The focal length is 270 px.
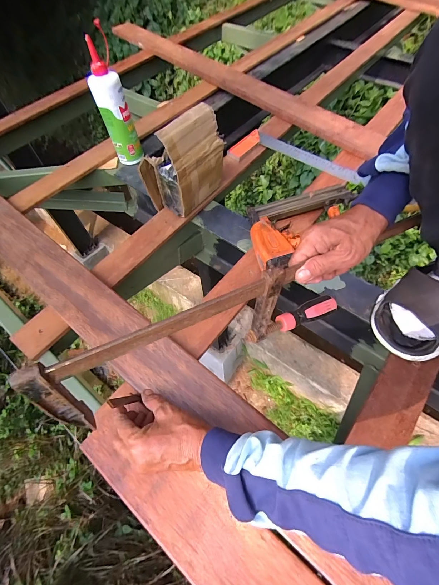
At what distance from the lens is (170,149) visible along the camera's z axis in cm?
45.5

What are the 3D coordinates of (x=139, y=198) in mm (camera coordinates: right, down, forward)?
(-228, -270, 784)

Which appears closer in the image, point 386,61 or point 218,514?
point 218,514

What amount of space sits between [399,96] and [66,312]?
100.5 centimetres

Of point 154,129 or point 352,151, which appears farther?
point 154,129

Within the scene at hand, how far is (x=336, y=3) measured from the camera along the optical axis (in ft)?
3.830

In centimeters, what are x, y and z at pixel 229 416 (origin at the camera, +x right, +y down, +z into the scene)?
(1.4, 16.5, 36.4)

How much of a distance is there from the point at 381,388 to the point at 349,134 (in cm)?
60.4

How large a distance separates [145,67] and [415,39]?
1805 millimetres

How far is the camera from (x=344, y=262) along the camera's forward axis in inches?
11.41

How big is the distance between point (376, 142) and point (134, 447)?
0.774 metres

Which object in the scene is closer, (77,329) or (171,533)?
(171,533)

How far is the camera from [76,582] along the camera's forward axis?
154.2 cm

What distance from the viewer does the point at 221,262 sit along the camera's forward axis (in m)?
0.720

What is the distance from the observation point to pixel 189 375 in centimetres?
39.5

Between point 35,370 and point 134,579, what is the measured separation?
7.240 ft

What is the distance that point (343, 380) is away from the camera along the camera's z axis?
218.5cm

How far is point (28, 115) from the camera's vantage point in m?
0.828

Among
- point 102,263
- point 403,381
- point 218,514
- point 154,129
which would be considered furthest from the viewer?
point 154,129

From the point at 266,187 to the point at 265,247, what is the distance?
7.562 feet

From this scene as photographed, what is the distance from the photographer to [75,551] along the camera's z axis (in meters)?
1.633

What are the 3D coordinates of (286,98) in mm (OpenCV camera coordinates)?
(193, -561, 791)

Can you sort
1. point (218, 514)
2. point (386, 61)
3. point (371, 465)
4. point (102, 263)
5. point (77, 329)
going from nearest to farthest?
point (371, 465), point (218, 514), point (77, 329), point (102, 263), point (386, 61)
